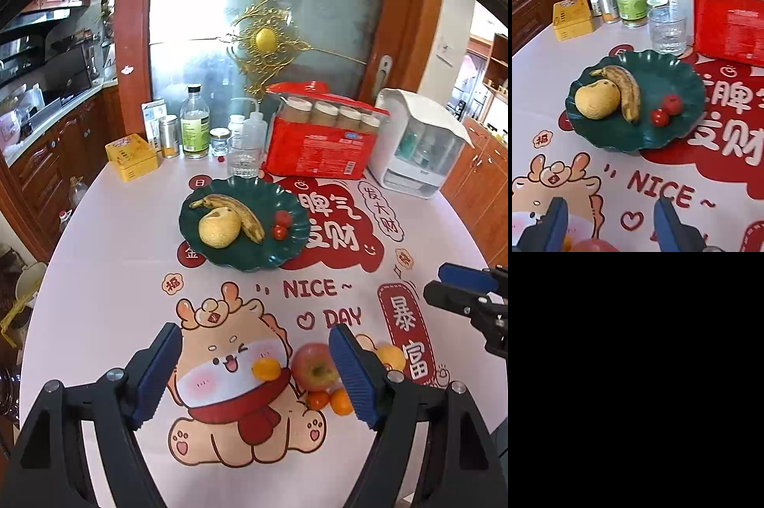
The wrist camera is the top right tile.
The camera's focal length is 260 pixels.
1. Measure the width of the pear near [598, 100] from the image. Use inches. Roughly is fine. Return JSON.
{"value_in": 3}
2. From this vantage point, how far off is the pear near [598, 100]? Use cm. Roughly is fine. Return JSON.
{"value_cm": 40}
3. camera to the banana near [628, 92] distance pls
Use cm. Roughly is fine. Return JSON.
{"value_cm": 41}
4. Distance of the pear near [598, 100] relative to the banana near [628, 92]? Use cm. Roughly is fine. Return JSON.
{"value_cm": 5}
